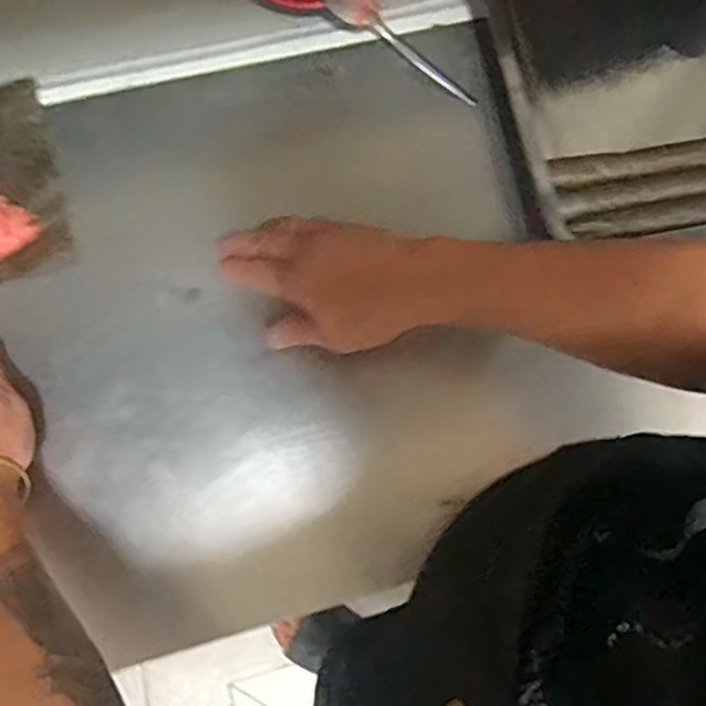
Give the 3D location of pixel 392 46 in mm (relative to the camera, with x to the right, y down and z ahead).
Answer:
(36, -278, 617)

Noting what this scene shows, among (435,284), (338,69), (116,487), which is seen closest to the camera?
(435,284)

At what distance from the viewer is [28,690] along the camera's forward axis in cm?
34.4

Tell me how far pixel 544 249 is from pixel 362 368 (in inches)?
7.22

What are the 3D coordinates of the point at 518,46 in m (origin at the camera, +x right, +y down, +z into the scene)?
(0.159, -0.295, 0.648)

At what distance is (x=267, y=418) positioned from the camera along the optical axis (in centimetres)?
56.1

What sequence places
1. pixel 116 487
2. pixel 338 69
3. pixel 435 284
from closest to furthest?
pixel 435 284 < pixel 116 487 < pixel 338 69

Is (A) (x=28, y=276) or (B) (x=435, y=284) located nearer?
(B) (x=435, y=284)

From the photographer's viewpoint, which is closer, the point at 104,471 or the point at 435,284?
the point at 435,284

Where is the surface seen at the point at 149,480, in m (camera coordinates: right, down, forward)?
(-0.160, 0.100, 0.552)

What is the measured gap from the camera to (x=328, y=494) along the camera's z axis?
0.551 metres

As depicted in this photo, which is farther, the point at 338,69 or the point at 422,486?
the point at 338,69

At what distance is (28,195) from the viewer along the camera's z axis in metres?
0.605

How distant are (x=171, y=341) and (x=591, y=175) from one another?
1.260ft

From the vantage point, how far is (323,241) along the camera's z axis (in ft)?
1.565

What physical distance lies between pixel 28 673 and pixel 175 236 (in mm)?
364

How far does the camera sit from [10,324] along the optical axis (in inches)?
22.99

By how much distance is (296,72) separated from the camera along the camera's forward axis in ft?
2.046

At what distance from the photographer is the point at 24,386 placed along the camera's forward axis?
56.5 cm

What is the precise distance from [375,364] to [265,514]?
14.6 centimetres

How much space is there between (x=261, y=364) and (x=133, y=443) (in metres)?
0.118

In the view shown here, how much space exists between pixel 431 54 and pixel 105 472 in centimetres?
47.1

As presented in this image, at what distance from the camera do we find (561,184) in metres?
0.578
